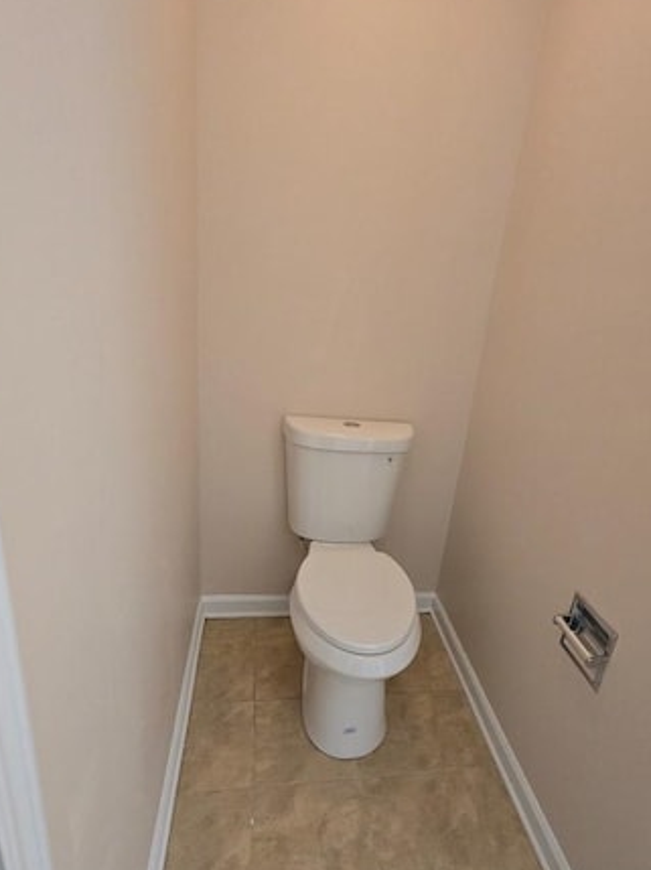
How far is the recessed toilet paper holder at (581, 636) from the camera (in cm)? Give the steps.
Edges: (554, 615), (606, 672)
Actual span ≈ 16.7 cm
Span in the image = √((606 - 554)² + (672 - 615)²) = 77 px
Focal length ≈ 500 px
Depth = focal length · actual span / span in the image = 500 · 16.7 / 77 = 108.4 cm
